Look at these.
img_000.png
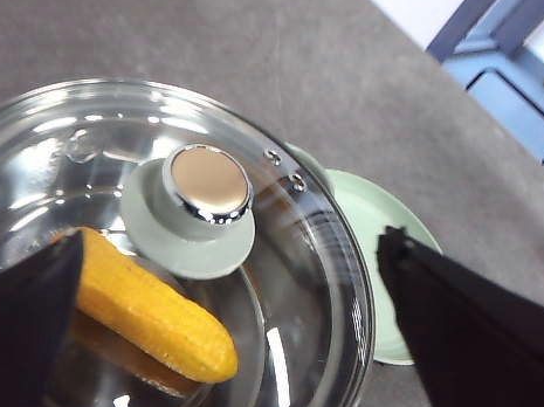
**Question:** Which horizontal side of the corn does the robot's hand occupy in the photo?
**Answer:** right

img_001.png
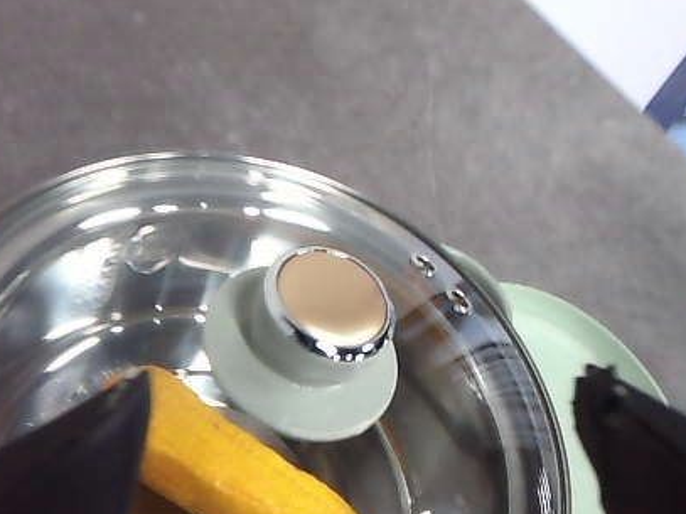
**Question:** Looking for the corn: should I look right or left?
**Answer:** left

